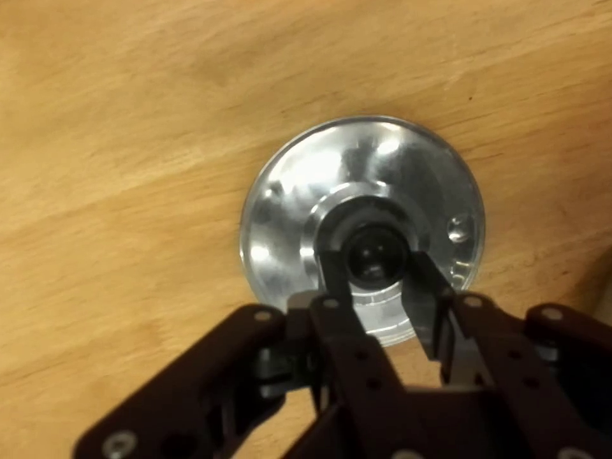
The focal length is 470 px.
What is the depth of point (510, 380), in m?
0.089
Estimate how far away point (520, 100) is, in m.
0.176
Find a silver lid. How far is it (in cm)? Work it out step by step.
Pixel: (372, 163)
Endpoints: (241, 222), (479, 194)
Size in pixels = √((479 − 241)² + (222 − 194)²) = 240 px
Actual size ≈ 9.1 cm
Distance = focal length × actual size / size in pixels = 470 × 9.1 / 240 = 17.8 cm
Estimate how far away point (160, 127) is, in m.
0.180
